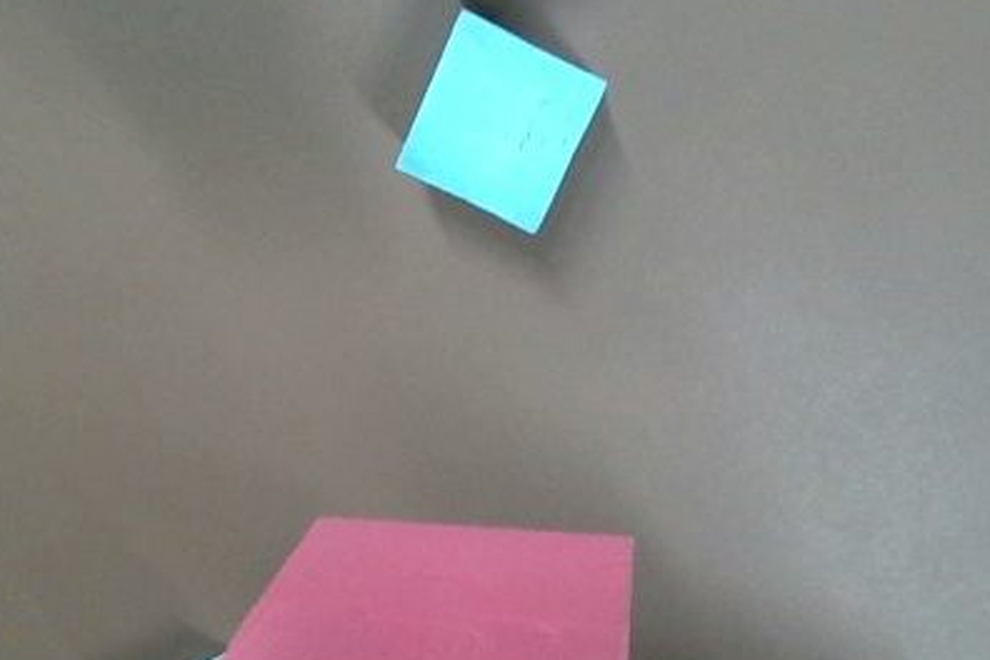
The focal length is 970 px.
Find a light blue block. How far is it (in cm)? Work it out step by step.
Position in the image: (508, 111)
Edges: (463, 198), (534, 49)
Span in pixels = sqrt((534 - 463)^2 + (198 - 49)^2) = 165 px
Physical span ≈ 5.9 cm
Depth = focal length * physical span / span in pixels = 970 * 5.9 / 165 = 34.7 cm
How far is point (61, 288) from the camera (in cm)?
44.7
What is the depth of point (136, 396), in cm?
46.1
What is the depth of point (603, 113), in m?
0.407
